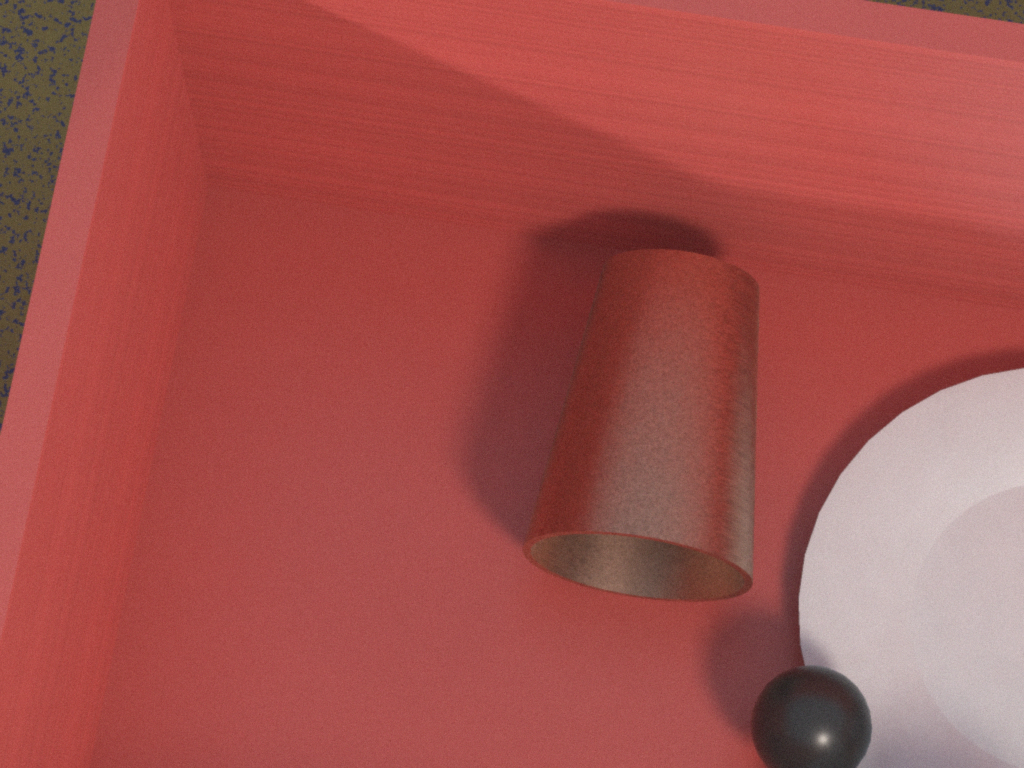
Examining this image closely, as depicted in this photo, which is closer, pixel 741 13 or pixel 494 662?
pixel 741 13

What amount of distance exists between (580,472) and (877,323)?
0.518 feet

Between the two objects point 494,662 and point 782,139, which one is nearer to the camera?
point 782,139

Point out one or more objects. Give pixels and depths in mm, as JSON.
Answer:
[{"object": "ball", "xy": [811, 720], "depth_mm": 1111}]

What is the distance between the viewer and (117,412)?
3.608 ft

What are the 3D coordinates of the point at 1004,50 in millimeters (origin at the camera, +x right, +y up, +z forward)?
(156, 106, 1015)

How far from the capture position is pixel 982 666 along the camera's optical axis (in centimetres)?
117.0

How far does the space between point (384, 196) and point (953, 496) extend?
9.49 inches

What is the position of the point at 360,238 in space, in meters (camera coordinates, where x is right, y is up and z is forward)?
(-0.058, 0.056, 1.225)

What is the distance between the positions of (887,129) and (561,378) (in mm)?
188

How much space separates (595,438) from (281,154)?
0.167 meters

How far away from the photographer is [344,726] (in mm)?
1165

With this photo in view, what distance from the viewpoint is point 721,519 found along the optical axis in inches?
43.97

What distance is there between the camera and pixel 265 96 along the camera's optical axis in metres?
1.138

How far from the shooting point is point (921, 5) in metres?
1.261

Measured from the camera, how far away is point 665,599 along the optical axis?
117.7cm

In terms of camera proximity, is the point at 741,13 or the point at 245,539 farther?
the point at 245,539

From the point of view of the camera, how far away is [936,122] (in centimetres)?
106.7
